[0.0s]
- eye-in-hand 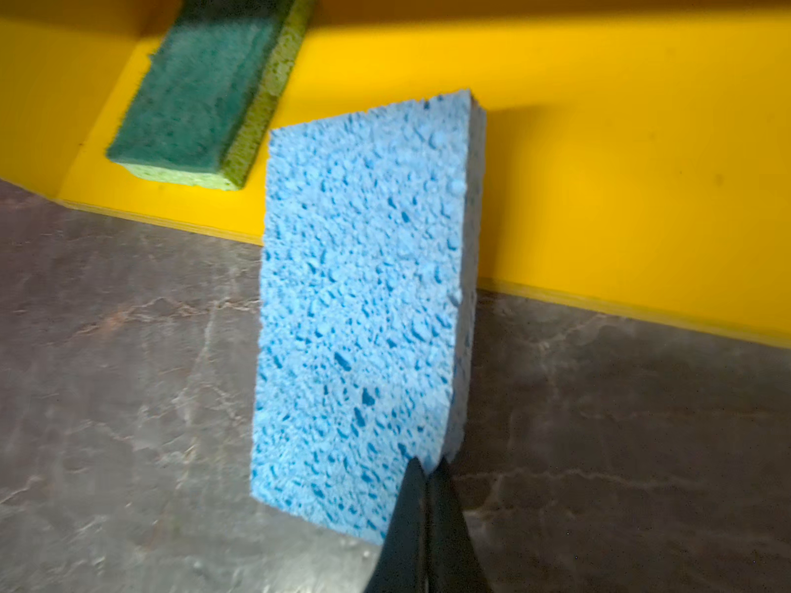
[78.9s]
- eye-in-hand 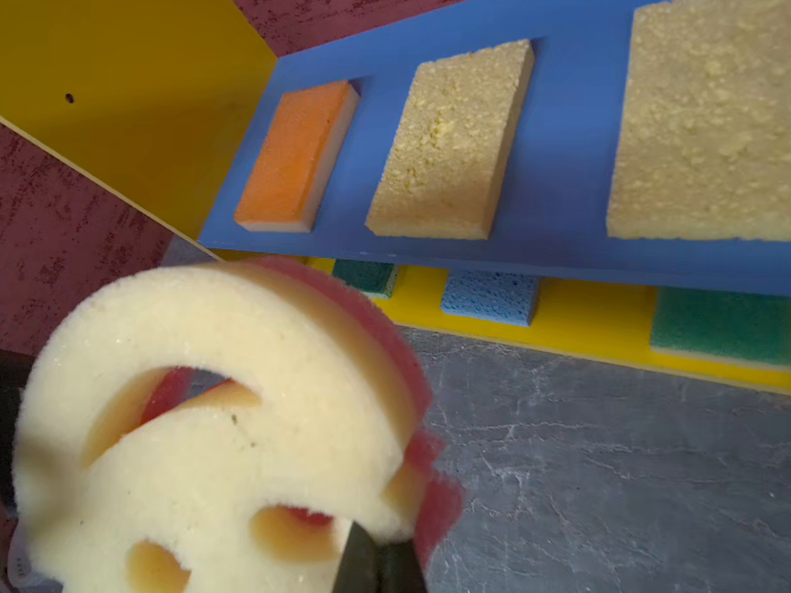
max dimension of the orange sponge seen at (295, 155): 11.8 cm
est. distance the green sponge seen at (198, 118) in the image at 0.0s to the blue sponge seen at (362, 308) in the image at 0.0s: 12.3 cm
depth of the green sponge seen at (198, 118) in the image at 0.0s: 14.9 cm
